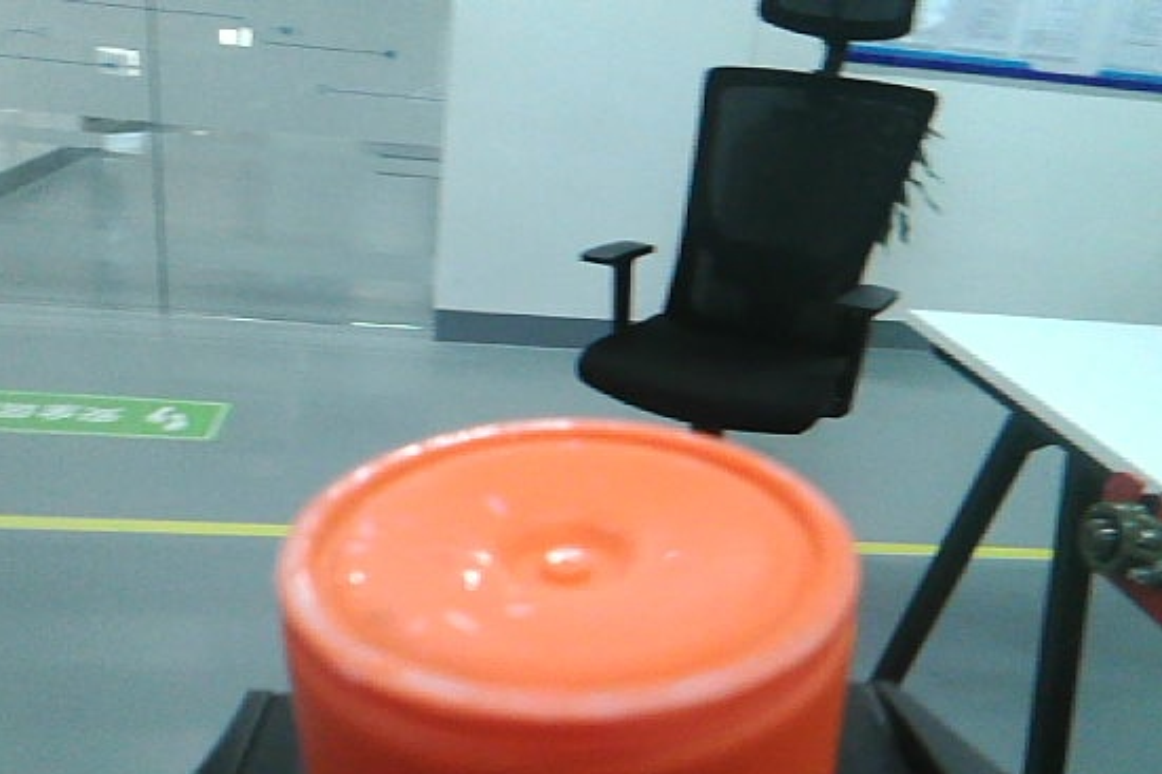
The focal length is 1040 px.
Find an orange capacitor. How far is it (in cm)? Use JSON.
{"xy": [570, 675], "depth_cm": 7.1}
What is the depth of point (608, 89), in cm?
332.8
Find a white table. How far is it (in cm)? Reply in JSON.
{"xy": [1087, 357], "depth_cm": 140.1}
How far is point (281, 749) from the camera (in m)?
0.10
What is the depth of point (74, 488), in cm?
232.7
